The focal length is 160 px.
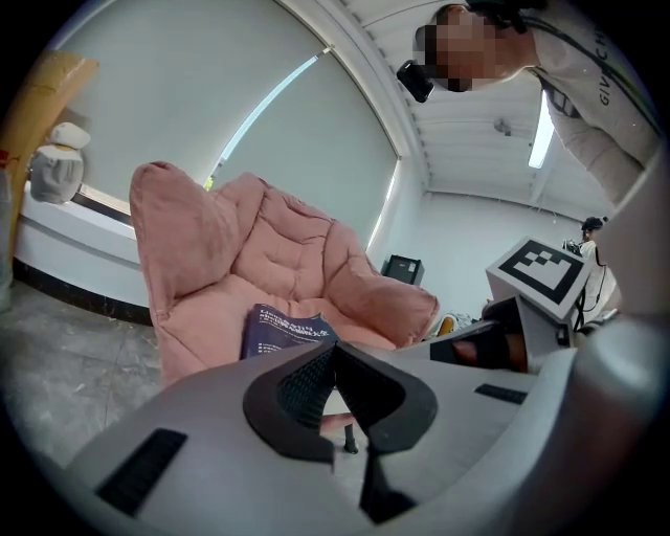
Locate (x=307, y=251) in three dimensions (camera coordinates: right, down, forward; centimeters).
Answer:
(-11.2, -5.9, 67.9)

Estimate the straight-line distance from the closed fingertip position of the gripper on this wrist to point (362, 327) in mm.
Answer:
273

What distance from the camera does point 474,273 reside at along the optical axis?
1917 mm

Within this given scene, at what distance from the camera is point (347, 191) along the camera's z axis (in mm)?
1463

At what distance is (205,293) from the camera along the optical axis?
184 millimetres

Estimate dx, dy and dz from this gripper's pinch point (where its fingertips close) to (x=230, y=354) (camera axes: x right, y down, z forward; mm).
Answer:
(-115, 41, 27)

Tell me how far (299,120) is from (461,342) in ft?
4.62

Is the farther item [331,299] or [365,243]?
[365,243]

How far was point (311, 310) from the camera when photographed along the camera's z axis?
1.502ft

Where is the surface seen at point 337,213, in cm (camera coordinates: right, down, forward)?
(4.3, -49.4, 144.9)

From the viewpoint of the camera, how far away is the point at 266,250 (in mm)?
558

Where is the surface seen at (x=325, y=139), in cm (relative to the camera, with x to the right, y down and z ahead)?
(-6.6, -103.9, 110.6)

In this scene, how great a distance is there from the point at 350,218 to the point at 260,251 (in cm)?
124.4

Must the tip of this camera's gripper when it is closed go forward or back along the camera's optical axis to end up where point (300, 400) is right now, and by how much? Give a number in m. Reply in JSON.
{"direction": "back", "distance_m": 0.045}

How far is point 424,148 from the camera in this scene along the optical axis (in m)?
1.93

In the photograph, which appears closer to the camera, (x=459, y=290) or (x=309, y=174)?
(x=309, y=174)

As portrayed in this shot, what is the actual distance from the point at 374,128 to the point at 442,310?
2634mm

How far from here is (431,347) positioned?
81 millimetres

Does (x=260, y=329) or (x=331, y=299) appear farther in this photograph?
(x=331, y=299)

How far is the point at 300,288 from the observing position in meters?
0.56

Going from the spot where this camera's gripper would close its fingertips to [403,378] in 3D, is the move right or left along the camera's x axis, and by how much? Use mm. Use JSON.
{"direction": "right", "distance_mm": 22}

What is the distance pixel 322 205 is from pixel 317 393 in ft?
4.46

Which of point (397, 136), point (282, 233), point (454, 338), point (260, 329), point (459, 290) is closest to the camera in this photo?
point (454, 338)

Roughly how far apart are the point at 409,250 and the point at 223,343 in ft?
9.39

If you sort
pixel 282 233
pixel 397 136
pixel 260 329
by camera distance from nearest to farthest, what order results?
pixel 260 329 < pixel 282 233 < pixel 397 136

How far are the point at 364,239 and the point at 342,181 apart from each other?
0.76 metres

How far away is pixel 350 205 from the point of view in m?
1.55
